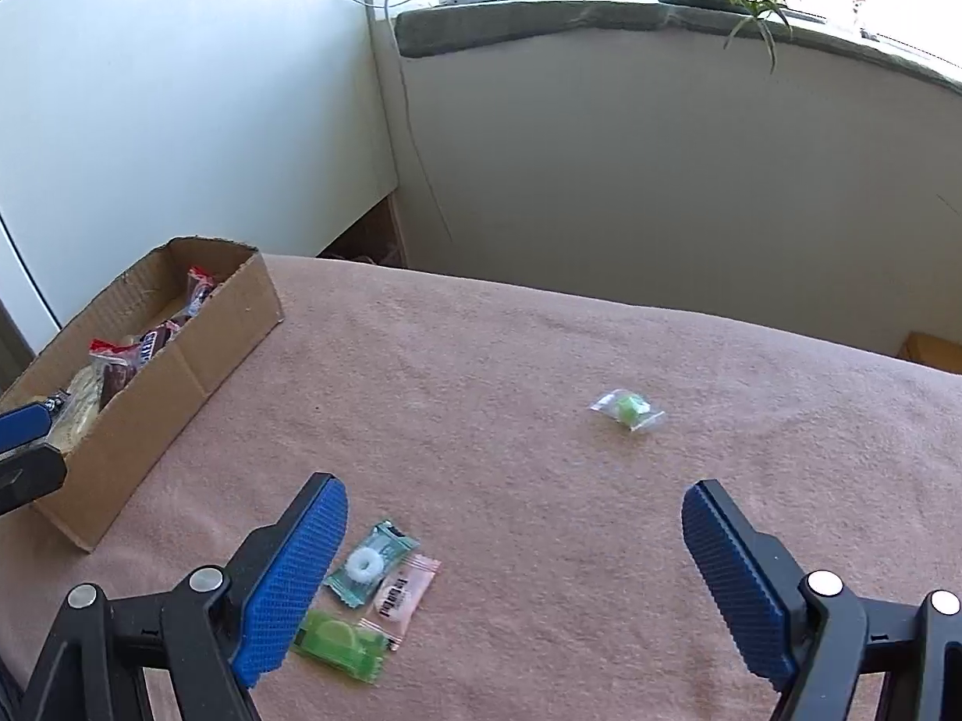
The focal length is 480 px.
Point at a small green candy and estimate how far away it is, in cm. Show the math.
Position in the image: (627, 409)
Opposite edges: (603, 395), (654, 423)
Apparent span = √((654 - 603)² + (423 - 395)²) = 58 px
Actual span ≈ 3.3 cm
Distance from the camera = focal length × actual span / apparent span = 480 × 3.3 / 58 = 27.3 cm
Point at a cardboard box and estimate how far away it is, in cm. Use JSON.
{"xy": [212, 345], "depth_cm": 29.0}
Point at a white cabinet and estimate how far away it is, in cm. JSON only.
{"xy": [157, 95], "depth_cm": 35.8}
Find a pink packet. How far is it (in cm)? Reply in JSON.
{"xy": [403, 598], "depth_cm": 19.2}
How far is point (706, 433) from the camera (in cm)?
24.5
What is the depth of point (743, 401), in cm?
25.7
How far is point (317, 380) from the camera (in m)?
0.30
